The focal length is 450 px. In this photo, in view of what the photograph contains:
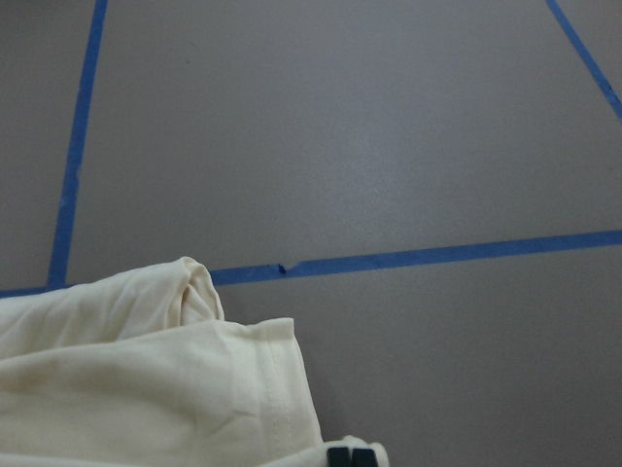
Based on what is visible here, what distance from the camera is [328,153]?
0.309m

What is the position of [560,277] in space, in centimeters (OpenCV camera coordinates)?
(14.8, 2.7, 26.7)

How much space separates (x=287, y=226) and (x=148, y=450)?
0.460 feet

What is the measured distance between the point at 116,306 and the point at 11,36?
0.895ft

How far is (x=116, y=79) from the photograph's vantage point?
1.108 ft

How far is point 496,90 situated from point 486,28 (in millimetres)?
77

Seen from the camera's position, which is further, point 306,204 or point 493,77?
point 493,77

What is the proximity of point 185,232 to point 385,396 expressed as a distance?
0.487 ft

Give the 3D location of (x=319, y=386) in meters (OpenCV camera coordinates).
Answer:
(0.004, 0.079, 0.230)

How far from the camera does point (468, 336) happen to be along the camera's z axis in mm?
247

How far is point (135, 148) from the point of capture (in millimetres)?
304

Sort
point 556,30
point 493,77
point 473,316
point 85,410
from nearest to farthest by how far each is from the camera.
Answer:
1. point 85,410
2. point 473,316
3. point 493,77
4. point 556,30

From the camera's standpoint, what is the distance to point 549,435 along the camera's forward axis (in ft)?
0.729

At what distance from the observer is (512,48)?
37.4cm

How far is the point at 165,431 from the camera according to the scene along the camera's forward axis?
0.207 meters

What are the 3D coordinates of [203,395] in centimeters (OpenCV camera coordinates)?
(-5.1, 7.6, 21.0)

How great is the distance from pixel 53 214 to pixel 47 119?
8.4 centimetres

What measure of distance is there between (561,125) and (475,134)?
2.64 inches

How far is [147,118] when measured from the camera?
1.046 ft

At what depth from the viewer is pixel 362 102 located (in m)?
0.335

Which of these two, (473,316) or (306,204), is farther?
(306,204)

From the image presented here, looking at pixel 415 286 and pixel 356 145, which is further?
pixel 356 145

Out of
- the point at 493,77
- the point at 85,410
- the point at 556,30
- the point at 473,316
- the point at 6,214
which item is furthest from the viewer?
the point at 556,30
